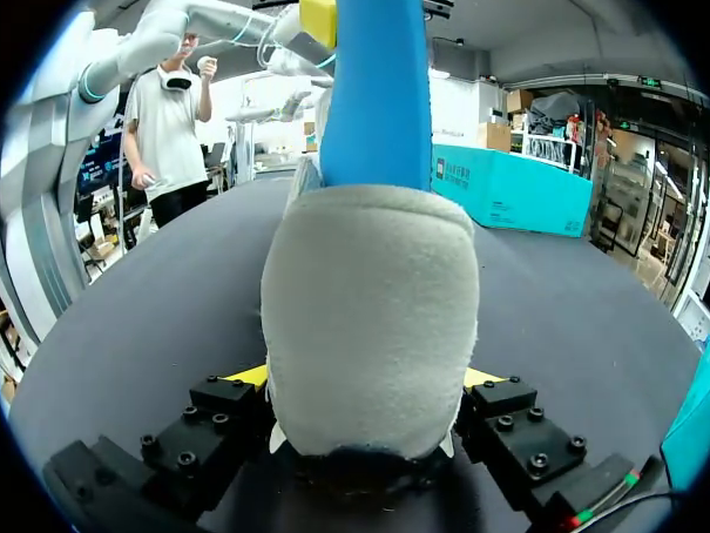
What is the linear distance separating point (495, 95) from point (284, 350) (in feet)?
18.766

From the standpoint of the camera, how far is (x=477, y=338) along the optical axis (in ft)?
0.546

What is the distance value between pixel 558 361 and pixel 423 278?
0.579 ft

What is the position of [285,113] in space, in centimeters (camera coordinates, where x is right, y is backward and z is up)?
(-49.5, -144.9, 107.9)

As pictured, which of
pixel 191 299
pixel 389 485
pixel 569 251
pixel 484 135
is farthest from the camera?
pixel 484 135

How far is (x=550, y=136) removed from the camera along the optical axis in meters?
2.232

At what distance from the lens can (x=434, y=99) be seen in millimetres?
3726

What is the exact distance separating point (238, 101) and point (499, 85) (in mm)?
4911

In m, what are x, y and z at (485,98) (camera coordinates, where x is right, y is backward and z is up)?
(2.560, -3.591, 3.432)

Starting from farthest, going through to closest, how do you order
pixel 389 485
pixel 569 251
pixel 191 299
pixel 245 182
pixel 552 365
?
1. pixel 245 182
2. pixel 569 251
3. pixel 191 299
4. pixel 552 365
5. pixel 389 485

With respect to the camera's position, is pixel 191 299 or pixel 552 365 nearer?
pixel 552 365

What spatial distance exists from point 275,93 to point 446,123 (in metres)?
3.607

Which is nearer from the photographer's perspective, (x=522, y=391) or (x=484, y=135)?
(x=522, y=391)

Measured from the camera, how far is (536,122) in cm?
241.8

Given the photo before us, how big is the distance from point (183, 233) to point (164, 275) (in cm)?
17.4

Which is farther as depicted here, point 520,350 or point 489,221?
point 489,221

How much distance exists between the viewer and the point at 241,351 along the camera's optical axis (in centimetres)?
15.4

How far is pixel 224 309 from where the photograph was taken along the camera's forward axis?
196mm

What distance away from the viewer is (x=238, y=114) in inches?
58.20

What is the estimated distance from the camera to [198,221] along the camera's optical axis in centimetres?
43.8

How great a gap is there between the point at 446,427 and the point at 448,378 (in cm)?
1.9

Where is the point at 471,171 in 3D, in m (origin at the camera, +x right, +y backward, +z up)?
(0.227, -0.423, 0.189)

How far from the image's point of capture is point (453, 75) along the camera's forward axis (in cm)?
348.0
